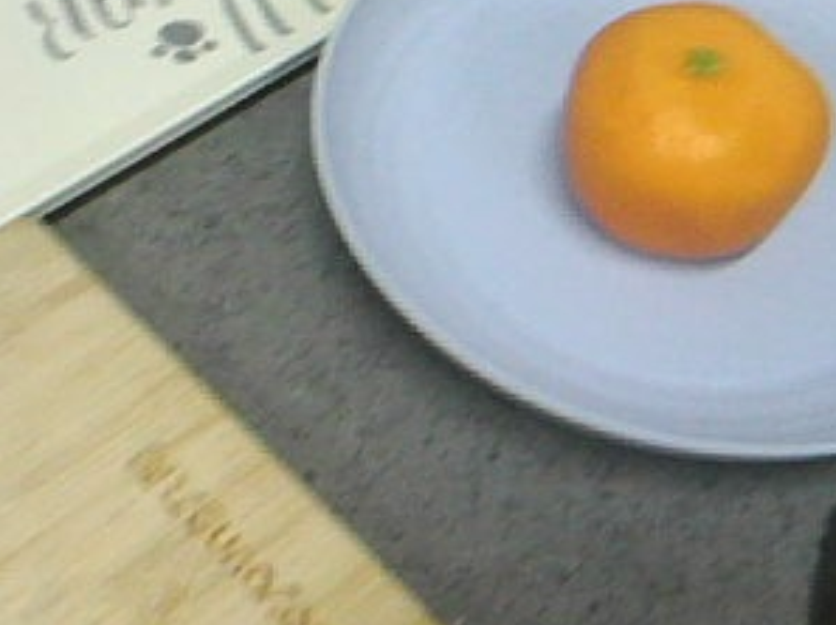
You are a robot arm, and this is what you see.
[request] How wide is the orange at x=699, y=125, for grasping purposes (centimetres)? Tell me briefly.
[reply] About 7.0cm across.
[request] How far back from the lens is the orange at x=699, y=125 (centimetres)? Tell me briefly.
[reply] 36.3cm.
